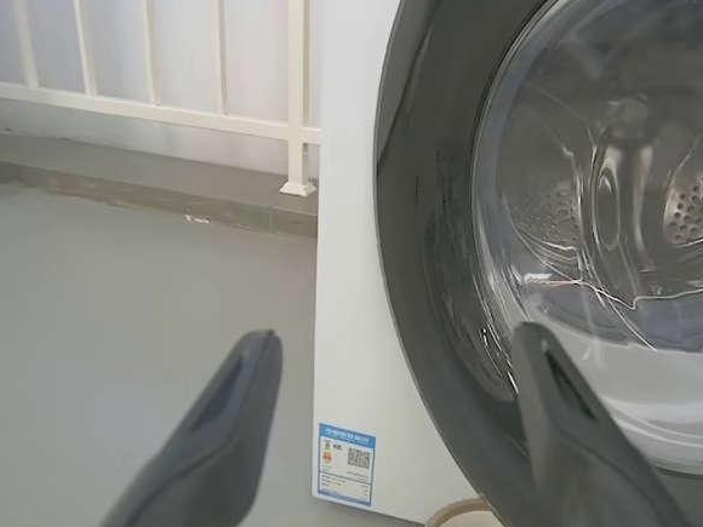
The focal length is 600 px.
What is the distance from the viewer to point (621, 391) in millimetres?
540

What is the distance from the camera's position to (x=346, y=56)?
471 millimetres

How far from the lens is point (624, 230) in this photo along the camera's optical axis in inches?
19.89

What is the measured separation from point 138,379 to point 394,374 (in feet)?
1.60

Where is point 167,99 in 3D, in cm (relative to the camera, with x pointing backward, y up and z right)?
(-146.3, 38.9, -43.9)

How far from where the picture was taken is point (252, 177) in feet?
4.99

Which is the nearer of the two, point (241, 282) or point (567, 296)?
point (567, 296)

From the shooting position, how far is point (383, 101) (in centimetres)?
45.3

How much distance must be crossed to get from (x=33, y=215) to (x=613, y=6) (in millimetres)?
1397

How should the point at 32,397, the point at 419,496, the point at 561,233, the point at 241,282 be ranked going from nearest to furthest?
1. the point at 561,233
2. the point at 419,496
3. the point at 32,397
4. the point at 241,282

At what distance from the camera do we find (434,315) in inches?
20.35

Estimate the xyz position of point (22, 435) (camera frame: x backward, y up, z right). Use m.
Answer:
(-0.819, -0.221, -0.423)

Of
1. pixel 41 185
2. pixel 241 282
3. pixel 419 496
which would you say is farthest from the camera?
pixel 41 185

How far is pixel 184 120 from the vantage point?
144.7cm

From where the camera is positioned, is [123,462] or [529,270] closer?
[529,270]

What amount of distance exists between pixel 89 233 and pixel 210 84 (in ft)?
1.40

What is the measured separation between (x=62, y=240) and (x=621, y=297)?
117.9 centimetres

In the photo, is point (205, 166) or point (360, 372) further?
point (205, 166)

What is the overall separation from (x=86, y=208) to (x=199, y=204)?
0.28 m

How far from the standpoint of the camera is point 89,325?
105.0cm

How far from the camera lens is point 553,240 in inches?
20.47

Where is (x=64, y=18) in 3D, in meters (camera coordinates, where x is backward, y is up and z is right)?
(-1.429, 0.569, -0.667)

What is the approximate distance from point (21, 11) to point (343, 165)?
51.23 inches
